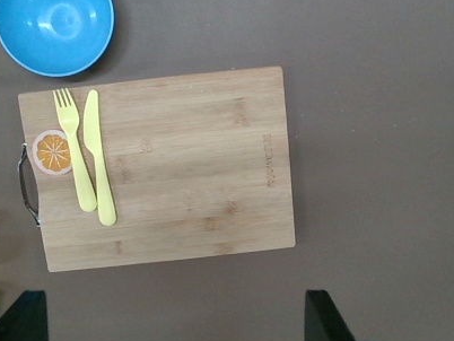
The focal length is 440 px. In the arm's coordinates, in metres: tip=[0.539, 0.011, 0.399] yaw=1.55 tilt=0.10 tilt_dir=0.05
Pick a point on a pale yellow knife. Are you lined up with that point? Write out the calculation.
Pale yellow knife: pixel (92, 115)
Spot straight below the gripper: (194, 126)
Offset right in the picture ~ -0.126 m
Offset up in the picture ~ 0.017 m
Picture right, in the arm's axes = (cos(yaw), sin(yaw)) = (cos(1.55), sin(1.55)) = (0.021, 1.000)
Picture up, in the arm's axes = (-sin(yaw), cos(yaw)) = (-1.000, 0.021)
Move = offset right * picture right + offset up * picture up = -0.126 * (0.021, 1.000) + 0.017 * (-1.000, 0.021) = (-0.020, -0.126) m
Goal = tip + move = (0.539, 0.011) + (-0.020, -0.126) = (0.519, -0.115) m
Distance to move = sqrt((-0.020)**2 + (-0.126)**2) = 0.128 m
Lined up (within 0.02 m)? 0.128 >= 0.02, so no
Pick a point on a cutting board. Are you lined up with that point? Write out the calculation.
Cutting board: pixel (197, 143)
Spot straight below the gripper: (194, 126)
Offset right in the picture ~ 0.002 m
Offset up in the picture ~ -0.022 m
Picture right, in the arm's axes = (cos(yaw), sin(yaw)) = (cos(1.55), sin(1.55)) = (0.021, 1.000)
Picture up, in the arm's axes = (-sin(yaw), cos(yaw)) = (-1.000, 0.021)
Move = offset right * picture right + offset up * picture up = 0.002 * (0.021, 1.000) + (-0.022) * (-1.000, 0.021) = (0.022, 0.002) m
Goal = tip + move = (0.539, 0.011) + (0.022, 0.002) = (0.561, 0.013) m
Distance to move = sqrt(0.022**2 + 0.002**2) = 0.022 m
Lined up (within 0.02 m)? 0.022 >= 0.02, so no
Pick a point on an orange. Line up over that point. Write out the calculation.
Orange: pixel (51, 152)
Spot straight below the gripper: (194, 126)
Offset right in the picture ~ -0.179 m
Offset up in the picture ~ -0.028 m
Picture right, in the arm's axes = (cos(yaw), sin(yaw)) = (cos(1.55), sin(1.55)) = (0.021, 1.000)
Picture up, in the arm's axes = (-sin(yaw), cos(yaw)) = (-1.000, 0.021)
Move = offset right * picture right + offset up * picture up = -0.179 * (0.021, 1.000) + (-0.028) * (-1.000, 0.021) = (0.024, -0.180) m
Goal = tip + move = (0.539, 0.011) + (0.024, -0.180) = (0.563, -0.169) m
Distance to move = sqrt(0.024**2 + (-0.180)**2) = 0.182 m
Lined up before the move (within 0.02 m)? 0.182 >= 0.02, so no
